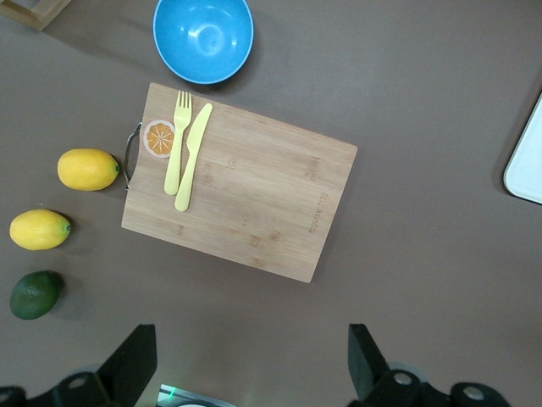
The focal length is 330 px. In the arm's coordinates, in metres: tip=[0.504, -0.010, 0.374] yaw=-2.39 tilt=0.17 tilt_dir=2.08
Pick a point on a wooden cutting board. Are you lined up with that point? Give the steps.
Wooden cutting board: at (269, 178)
Spot straight below the gripper: (276, 187)
Offset right in the picture: about -0.010 m
Offset up in the picture: about 0.015 m
Picture right, in the arm's axes = (cos(yaw), sin(yaw)) = (cos(-2.39), sin(-2.39)) = (-0.731, -0.683)
Picture up, in the arm's axes = (-sin(yaw), cos(yaw)) = (0.683, -0.731)
Move = offset right * picture right + offset up * picture up = -0.010 * (-0.731, -0.683) + 0.015 * (0.683, -0.731) = (0.018, -0.004) m
Target = tip + move = (0.504, -0.010) + (0.018, -0.004) = (0.522, -0.014) m
Distance to move = sqrt(0.018^2 + (-0.004)^2) = 0.018 m
Lined up (within 0.02 m)? 0.018 < 0.02, so yes
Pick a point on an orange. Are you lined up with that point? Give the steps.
Orange: at (158, 133)
Spot straight below the gripper: (276, 187)
Offset right in the picture: about -0.178 m
Offset up in the picture: about 0.087 m
Picture right, in the arm's axes = (cos(yaw), sin(yaw)) = (cos(-2.39), sin(-2.39)) = (-0.731, -0.683)
Picture up, in the arm's axes = (-sin(yaw), cos(yaw)) = (0.683, -0.731)
Move = offset right * picture right + offset up * picture up = -0.178 * (-0.731, -0.683) + 0.087 * (0.683, -0.731) = (0.190, 0.058) m
Target = tip + move = (0.504, -0.010) + (0.190, 0.058) = (0.694, 0.048) m
Distance to move = sqrt(0.190^2 + 0.058^2) = 0.199 m
Lined up (within 0.02 m)? 0.199 >= 0.02, so no
